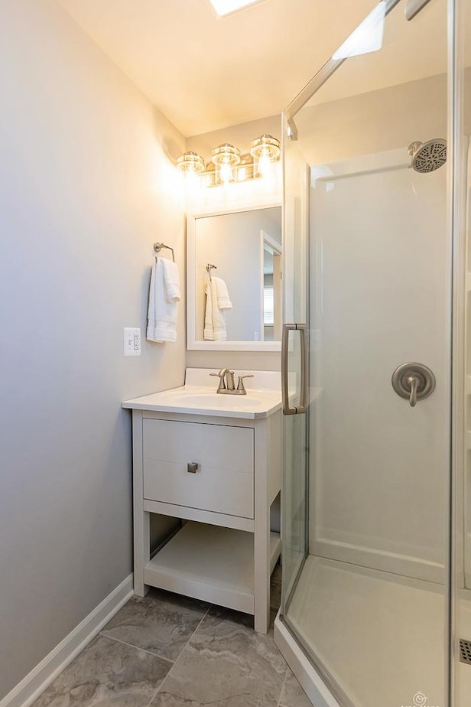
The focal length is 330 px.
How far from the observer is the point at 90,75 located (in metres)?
1.28

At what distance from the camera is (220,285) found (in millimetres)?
1923

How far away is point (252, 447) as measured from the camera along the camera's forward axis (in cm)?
128

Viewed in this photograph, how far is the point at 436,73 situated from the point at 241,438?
149 centimetres

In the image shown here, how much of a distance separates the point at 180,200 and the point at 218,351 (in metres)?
0.89

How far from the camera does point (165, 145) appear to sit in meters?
1.76

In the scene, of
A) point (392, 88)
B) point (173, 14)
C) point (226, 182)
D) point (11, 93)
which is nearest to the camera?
point (11, 93)

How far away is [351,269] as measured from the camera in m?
1.59

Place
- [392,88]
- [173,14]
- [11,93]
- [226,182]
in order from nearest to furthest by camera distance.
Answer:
[11,93], [173,14], [392,88], [226,182]

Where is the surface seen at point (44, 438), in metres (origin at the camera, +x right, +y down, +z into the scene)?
(-0.63, 0.28, 1.10)

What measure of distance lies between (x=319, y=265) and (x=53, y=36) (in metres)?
1.31

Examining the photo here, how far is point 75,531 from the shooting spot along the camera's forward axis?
1.21 m

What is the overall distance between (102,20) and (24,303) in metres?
1.10

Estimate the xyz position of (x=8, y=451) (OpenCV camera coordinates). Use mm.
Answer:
(-679, 294, 992)

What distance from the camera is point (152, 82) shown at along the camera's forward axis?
5.02 ft

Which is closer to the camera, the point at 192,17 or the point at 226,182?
the point at 192,17

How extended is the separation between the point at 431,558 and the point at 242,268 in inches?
65.9

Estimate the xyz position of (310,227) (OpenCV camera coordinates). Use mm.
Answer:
(361, -606, 1596)

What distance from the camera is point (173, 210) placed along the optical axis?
72.1 inches

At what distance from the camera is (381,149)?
4.78 feet

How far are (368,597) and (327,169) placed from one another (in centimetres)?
190

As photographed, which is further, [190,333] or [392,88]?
[190,333]

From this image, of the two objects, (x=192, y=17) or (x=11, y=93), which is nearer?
(x=11, y=93)
